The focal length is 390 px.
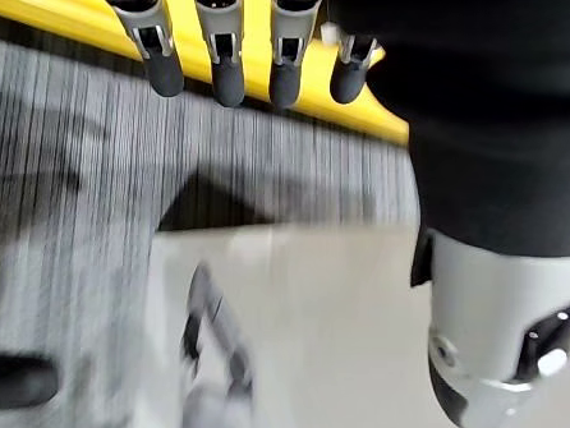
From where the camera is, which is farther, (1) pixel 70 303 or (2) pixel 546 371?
(1) pixel 70 303

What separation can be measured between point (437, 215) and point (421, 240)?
1.1 cm

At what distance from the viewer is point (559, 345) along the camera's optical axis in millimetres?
68

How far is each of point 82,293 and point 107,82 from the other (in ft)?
1.070

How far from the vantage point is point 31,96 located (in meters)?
0.541

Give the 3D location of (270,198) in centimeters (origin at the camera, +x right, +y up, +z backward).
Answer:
(-3.0, 3.1, -74.9)

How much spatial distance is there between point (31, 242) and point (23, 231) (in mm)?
17

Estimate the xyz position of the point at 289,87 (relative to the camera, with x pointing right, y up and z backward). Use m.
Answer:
(0.002, 0.061, -0.182)

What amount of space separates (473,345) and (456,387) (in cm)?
1.3

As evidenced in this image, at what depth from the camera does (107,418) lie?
575mm

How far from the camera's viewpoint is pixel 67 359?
0.548 m

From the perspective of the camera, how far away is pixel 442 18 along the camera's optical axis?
0.046m

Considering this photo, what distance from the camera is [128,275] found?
59.6 centimetres

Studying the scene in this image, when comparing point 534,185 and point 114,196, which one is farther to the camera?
point 114,196

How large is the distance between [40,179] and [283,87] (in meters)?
0.500

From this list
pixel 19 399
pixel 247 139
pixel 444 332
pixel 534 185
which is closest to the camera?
pixel 534 185

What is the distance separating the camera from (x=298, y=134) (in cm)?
80.7

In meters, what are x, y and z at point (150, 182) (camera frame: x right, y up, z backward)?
(-0.221, 0.053, -0.624)

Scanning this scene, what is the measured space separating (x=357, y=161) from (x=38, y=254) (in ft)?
2.174

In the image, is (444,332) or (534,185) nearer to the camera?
(534,185)

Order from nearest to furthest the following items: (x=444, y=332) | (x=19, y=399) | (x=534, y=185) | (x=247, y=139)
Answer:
(x=534, y=185)
(x=444, y=332)
(x=19, y=399)
(x=247, y=139)

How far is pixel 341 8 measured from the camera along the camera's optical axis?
0.193ft

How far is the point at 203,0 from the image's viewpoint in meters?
0.119
